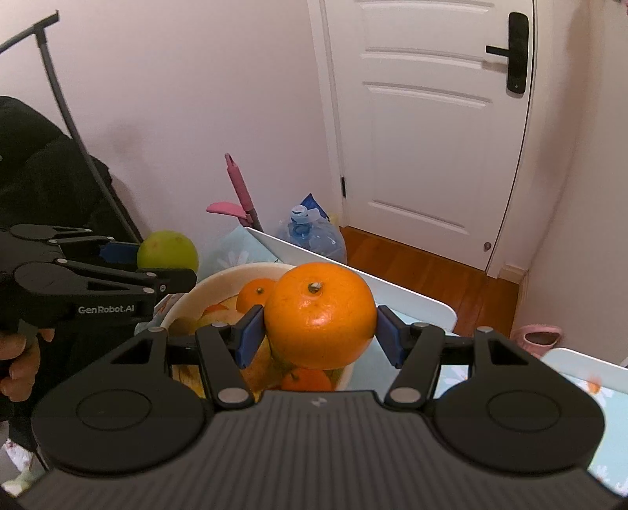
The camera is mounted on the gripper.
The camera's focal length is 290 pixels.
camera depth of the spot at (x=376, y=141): 113.2 centimetres.
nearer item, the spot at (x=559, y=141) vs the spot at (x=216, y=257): The spot at (x=216, y=257).
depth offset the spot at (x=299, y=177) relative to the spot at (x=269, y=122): 25.0 centimetres.
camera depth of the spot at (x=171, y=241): 19.3 centimetres.
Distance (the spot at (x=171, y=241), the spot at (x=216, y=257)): 13.5 centimetres.
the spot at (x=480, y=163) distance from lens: 92.2 centimetres.
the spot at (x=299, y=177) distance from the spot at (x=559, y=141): 102.0 centimetres.
